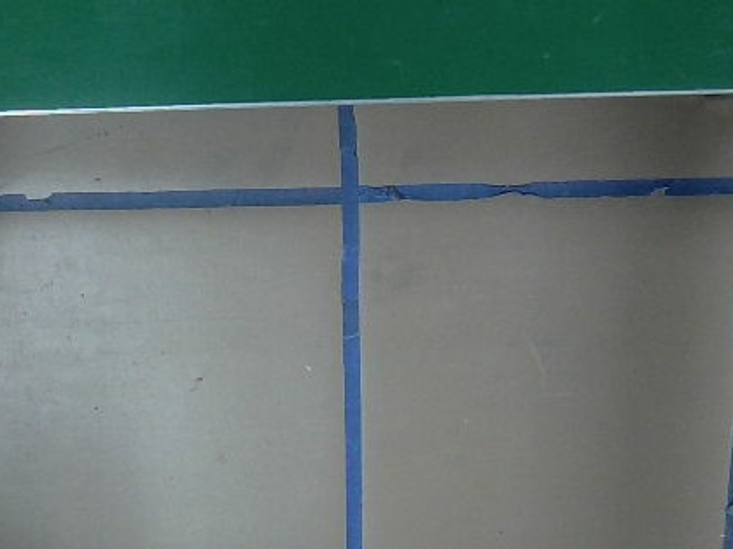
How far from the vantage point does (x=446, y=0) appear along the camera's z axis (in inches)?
15.40

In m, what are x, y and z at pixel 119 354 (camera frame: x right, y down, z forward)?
(-0.150, 0.048, 0.486)

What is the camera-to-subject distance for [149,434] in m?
0.494

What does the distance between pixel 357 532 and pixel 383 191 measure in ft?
0.706

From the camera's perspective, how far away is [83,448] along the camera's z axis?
0.495m

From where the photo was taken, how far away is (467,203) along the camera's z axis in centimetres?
47.6

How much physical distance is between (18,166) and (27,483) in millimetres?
198

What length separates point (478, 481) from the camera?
19.79 inches

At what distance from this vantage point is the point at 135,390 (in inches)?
19.28

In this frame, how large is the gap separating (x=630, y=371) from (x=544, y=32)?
21.4cm

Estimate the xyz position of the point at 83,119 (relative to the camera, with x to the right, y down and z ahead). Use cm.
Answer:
(-16.3, -8.9, 46.4)

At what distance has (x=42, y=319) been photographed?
0.482m

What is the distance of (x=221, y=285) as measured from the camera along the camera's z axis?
480 mm

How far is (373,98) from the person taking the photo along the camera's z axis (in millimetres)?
394

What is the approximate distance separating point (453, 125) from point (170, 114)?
0.162m

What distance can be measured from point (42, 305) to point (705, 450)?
41.5cm

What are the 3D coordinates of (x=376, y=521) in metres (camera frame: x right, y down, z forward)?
(0.007, 0.157, 0.506)

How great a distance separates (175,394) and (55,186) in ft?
0.467

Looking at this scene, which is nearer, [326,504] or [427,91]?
[427,91]

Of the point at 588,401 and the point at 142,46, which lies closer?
the point at 142,46
